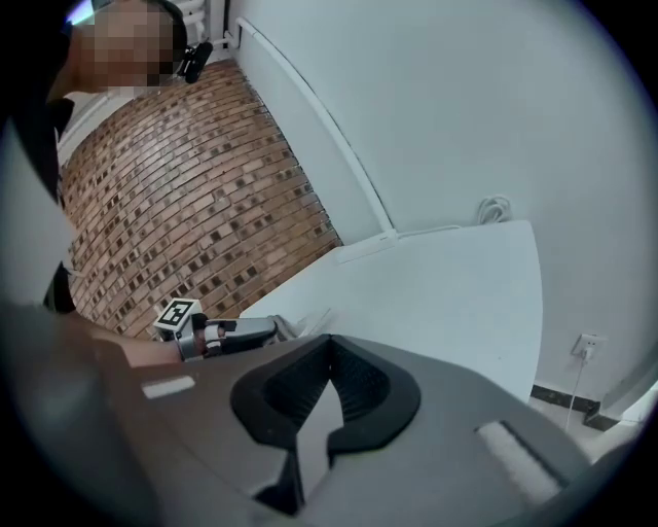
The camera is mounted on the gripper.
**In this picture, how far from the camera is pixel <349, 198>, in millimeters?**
628 millimeters.

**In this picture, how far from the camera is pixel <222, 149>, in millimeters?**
624 millimeters.

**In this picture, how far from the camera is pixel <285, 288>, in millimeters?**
651 millimeters.

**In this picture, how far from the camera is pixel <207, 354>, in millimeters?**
165 millimeters.

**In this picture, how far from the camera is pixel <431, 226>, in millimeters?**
403 millimeters.

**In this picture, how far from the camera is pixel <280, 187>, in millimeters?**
767 millimeters.

